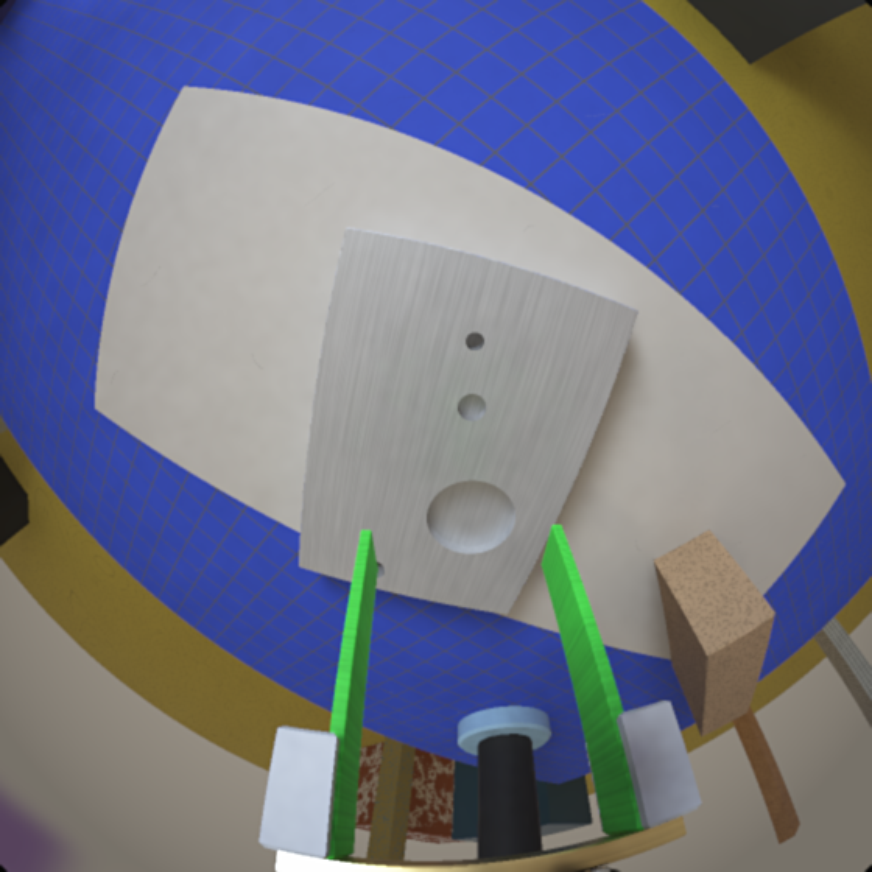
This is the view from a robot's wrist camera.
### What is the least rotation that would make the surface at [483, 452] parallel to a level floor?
0 degrees

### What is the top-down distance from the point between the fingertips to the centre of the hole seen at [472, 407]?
0.04m

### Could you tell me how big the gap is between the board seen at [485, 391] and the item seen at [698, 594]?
0.09m

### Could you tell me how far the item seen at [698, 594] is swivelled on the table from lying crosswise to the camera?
61 degrees

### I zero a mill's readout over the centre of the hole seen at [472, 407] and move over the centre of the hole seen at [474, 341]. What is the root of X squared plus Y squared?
0.03m

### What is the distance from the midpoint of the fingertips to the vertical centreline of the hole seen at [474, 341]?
0.06m

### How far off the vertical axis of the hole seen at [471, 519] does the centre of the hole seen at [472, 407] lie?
0.06m

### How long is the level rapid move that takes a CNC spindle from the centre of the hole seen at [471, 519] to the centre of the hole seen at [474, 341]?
0.08m

